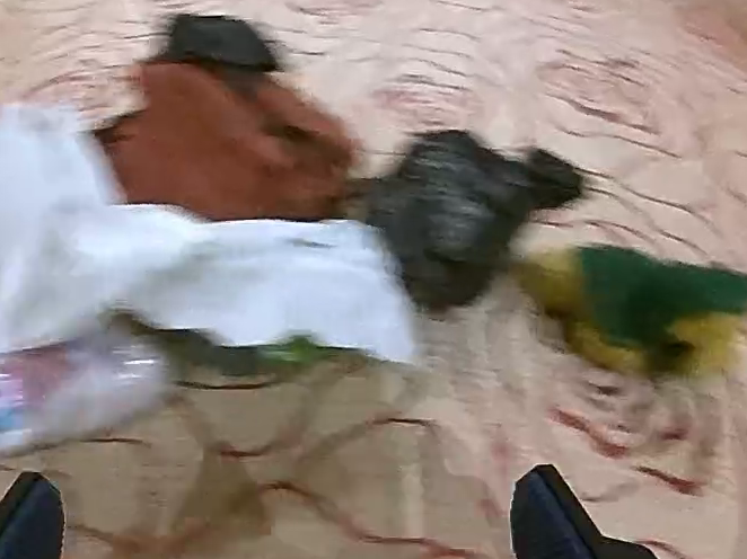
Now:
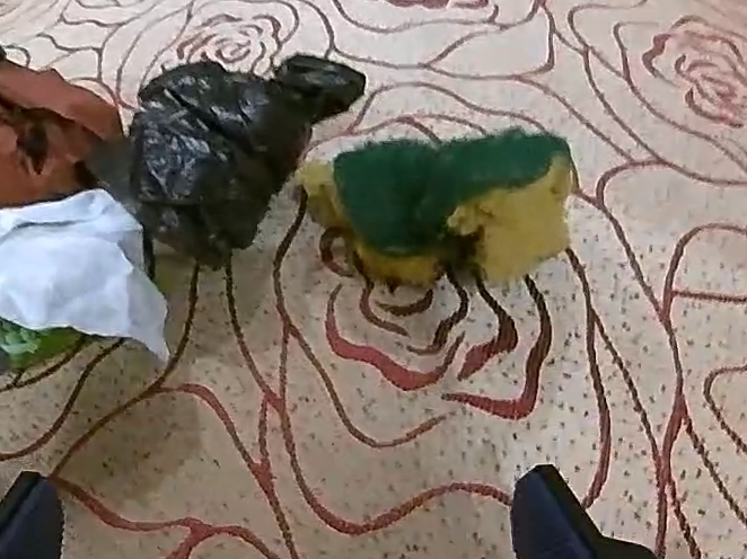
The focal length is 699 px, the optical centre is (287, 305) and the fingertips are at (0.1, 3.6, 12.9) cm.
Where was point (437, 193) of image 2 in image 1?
[665, 303]
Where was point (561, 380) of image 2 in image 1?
[718, 470]
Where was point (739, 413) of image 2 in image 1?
out of view
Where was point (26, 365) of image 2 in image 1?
[255, 370]
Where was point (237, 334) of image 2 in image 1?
[461, 381]
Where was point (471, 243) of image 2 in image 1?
[677, 349]
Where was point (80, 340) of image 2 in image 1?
[322, 359]
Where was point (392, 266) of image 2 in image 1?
[612, 354]
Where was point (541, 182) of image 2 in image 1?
out of view
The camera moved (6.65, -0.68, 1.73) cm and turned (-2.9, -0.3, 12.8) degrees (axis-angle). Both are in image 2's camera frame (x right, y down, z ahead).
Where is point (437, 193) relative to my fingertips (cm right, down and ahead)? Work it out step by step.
Match in image 1: (665, 303)
Lens distortion: too large to triangulate
Estimated depth ~ 14.9 cm
Right of the camera = (x - centre x) * depth / focal length = (437 - 287) * 14.9 / 699 = 3.2 cm
Down from the camera = (y - centre y) * depth / focal length = (193 - 305) * 14.9 / 699 = -2.4 cm
From the fingertips = (right, down, depth) - fingertips = (3.2, -2.4, 14.9) - (0.1, 3.6, 12.9) = (3.1, -6.0, 2.0) cm
Between the fingers? no
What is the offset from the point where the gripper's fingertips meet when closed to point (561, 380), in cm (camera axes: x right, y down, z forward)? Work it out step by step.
Match in image 1: (718, 470)
Lens distortion: too large to triangulate
Estimated depth ~ 14.8 cm
Right of the camera ~ 6.2 cm
Down from the camera ~ 1.7 cm
From the fingertips = (right, down, depth) - fingertips = (6.2, 1.7, 14.8) - (0.1, 3.6, 12.9) = (6.1, -1.9, 1.9) cm
Between the fingers? no
